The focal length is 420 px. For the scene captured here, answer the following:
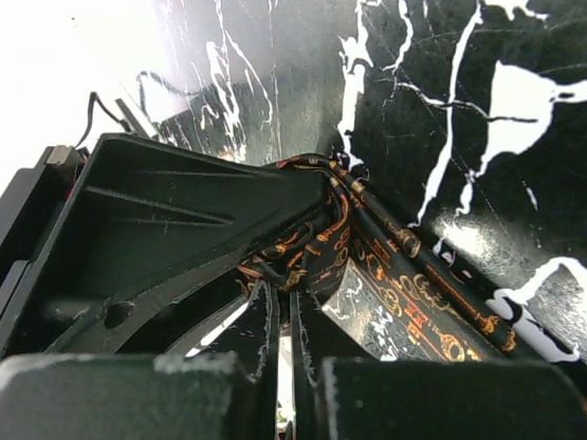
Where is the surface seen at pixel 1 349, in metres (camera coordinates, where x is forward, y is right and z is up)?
(0.102, -0.074, -0.033)

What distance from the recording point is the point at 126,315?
11.9 cm

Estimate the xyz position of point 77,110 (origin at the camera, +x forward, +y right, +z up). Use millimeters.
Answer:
(801, -419, 213)

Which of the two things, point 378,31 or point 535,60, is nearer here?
point 535,60

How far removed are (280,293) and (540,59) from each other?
0.286 feet

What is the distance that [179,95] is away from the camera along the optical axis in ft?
0.978

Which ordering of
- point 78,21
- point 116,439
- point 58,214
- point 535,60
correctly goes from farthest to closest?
point 78,21 → point 58,214 → point 535,60 → point 116,439

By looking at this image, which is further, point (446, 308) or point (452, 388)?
point (446, 308)

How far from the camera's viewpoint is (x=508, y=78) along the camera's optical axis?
77 millimetres

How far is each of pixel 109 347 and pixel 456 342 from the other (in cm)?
10.4

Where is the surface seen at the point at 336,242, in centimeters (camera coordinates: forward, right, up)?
(15.0, 1.6, -0.8)

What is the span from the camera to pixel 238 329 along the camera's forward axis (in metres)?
0.093

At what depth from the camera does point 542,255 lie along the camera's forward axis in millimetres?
90

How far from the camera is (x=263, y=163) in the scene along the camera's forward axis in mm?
215

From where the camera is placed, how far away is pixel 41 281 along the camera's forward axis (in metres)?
0.115

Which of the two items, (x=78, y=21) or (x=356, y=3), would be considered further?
(x=78, y=21)

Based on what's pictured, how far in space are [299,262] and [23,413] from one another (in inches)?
4.59

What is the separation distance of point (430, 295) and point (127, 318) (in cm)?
9.2

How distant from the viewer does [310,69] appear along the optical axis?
13.3 cm

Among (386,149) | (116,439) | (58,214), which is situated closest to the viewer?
(116,439)

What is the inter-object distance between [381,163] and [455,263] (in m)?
0.036

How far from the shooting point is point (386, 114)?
11.2 cm

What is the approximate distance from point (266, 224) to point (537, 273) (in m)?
0.080
